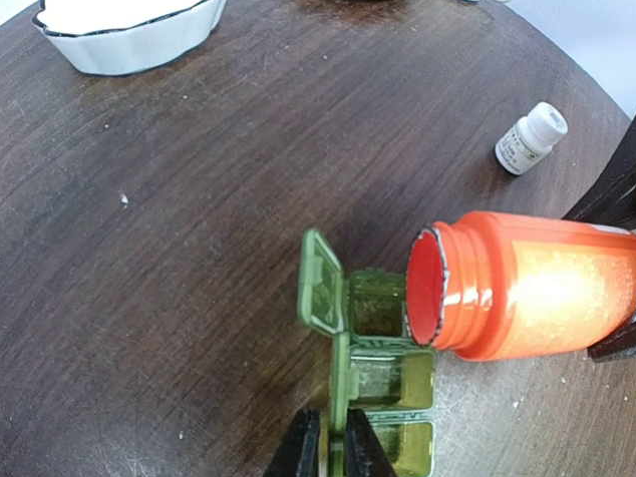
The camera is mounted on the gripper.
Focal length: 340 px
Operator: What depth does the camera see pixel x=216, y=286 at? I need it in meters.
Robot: 0.143 meters.
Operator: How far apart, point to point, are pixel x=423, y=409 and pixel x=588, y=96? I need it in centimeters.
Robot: 42.6 centimeters.
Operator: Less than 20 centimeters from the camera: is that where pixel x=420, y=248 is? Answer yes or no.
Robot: Yes.
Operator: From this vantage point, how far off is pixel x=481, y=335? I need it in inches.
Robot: 3.6 inches.
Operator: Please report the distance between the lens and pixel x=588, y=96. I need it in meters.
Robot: 0.302 meters.
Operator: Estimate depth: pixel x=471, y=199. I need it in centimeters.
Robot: 18.9 centimeters.
